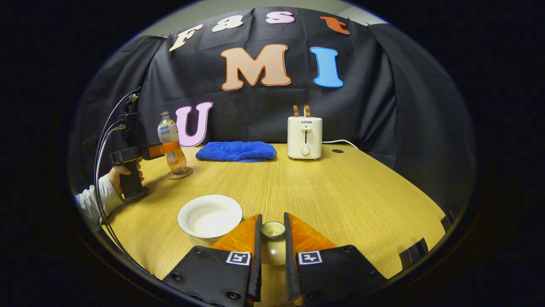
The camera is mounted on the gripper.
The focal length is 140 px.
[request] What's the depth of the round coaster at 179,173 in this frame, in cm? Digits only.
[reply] 36.9
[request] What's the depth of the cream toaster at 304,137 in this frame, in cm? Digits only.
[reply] 47.9
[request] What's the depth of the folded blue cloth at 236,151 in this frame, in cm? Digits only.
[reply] 54.7
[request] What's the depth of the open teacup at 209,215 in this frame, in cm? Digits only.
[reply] 15.4
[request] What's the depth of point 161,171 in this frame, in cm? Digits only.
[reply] 39.6
